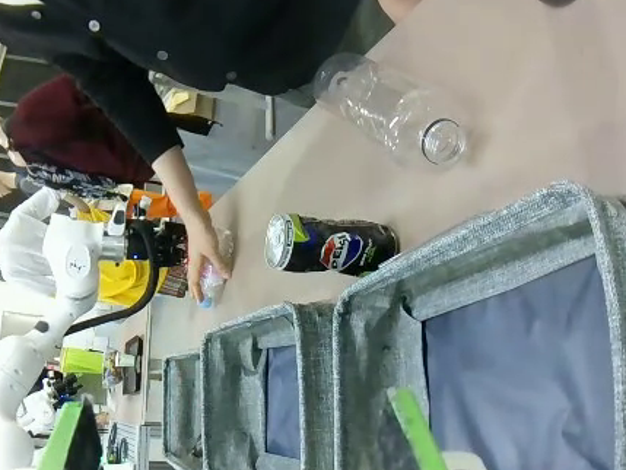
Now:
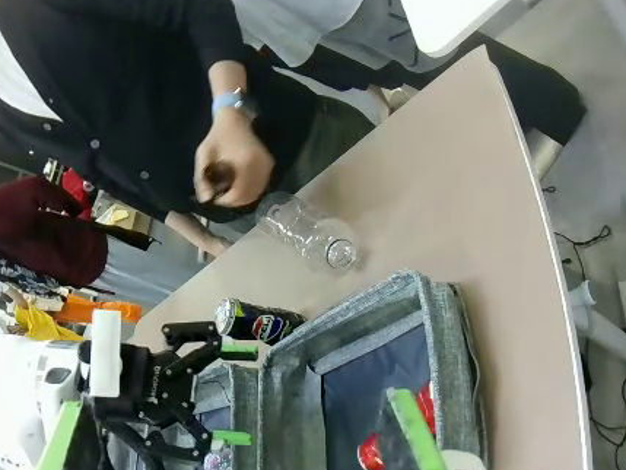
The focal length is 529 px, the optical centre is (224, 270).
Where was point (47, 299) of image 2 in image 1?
[107, 201]
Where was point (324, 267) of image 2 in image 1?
[419, 161]
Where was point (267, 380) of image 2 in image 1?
[345, 332]
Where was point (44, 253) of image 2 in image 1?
[95, 153]
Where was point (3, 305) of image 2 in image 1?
[66, 211]
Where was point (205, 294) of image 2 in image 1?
[264, 191]
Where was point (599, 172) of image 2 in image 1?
out of view
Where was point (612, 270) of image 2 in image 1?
out of view
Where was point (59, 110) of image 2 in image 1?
out of view
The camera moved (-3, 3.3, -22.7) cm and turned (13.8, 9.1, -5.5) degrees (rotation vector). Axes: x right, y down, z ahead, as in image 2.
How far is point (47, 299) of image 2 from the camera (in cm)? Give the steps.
Match in image 1: (107, 201)
Lens distortion: too large to triangulate
Depth ≈ 261.9 cm
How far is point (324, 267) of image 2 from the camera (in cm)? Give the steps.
Match in image 1: (419, 161)
Lens distortion: too large to triangulate
Depth ≈ 77.8 cm
